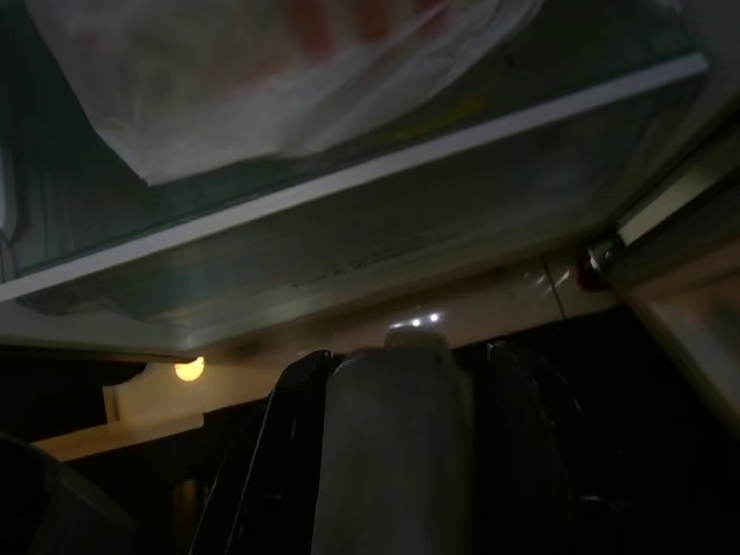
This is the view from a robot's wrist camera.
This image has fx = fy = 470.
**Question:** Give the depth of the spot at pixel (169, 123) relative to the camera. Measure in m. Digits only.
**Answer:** 0.216

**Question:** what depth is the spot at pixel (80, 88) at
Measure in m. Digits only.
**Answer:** 0.202

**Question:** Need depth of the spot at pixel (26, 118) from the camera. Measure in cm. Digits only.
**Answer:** 28.3

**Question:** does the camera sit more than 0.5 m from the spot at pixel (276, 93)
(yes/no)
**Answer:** No.

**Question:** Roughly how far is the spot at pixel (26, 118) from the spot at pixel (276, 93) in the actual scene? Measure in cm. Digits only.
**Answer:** 18.3

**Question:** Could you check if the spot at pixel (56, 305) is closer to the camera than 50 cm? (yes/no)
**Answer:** Yes.

